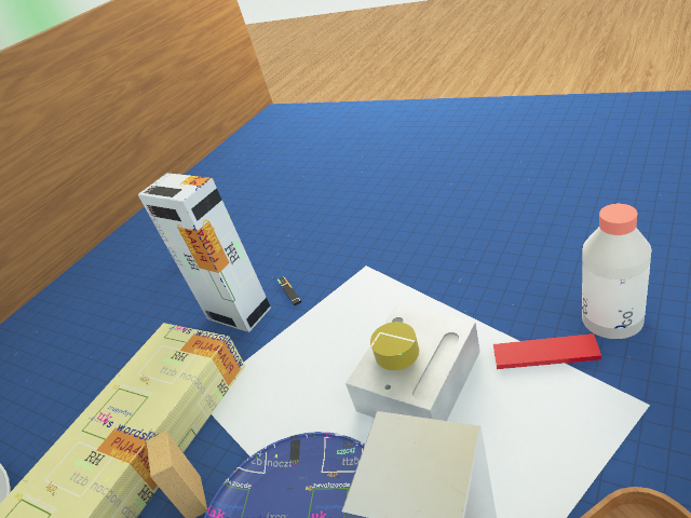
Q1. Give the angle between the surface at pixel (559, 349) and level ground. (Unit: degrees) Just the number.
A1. 0

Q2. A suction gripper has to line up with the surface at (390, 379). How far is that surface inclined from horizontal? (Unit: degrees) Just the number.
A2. 1

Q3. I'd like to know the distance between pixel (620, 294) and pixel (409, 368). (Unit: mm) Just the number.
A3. 205

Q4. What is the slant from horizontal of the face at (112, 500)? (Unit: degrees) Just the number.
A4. 90

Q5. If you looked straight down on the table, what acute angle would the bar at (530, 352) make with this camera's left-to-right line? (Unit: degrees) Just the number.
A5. 5

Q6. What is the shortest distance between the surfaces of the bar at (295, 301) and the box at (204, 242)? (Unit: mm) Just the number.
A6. 26

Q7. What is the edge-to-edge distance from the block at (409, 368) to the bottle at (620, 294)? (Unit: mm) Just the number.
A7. 109

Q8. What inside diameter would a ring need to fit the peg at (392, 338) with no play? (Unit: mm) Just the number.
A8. 44

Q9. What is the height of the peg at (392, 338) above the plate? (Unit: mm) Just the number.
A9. 20

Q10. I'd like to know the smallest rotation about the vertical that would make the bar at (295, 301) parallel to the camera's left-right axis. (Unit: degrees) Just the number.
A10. 64

